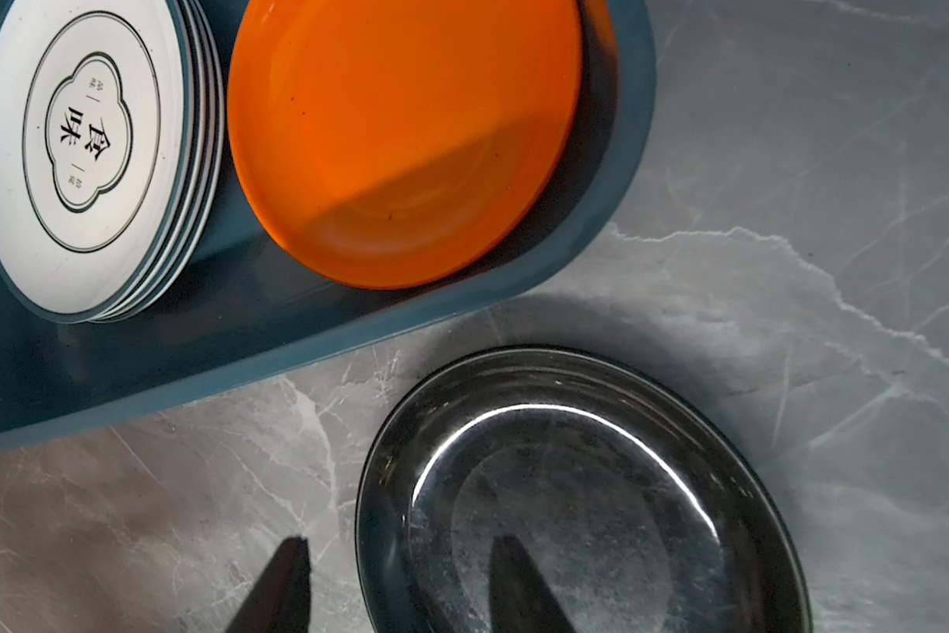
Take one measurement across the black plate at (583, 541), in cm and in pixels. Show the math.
Physical span ≈ 15.0 cm
Opposite edges: (355, 545), (793, 545)
Span in pixels = 793 - 355 = 438 px
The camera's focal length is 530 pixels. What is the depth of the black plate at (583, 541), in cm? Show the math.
Distance = focal length · physical span / span in pixels = 530 · 15.0 / 438 = 18.2 cm
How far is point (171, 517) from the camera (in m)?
0.28
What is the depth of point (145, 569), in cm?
29.4
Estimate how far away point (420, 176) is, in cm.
21.2
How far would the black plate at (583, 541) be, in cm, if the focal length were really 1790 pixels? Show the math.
Distance = focal length · physical span / span in pixels = 1790 · 15.0 / 438 = 61.3 cm
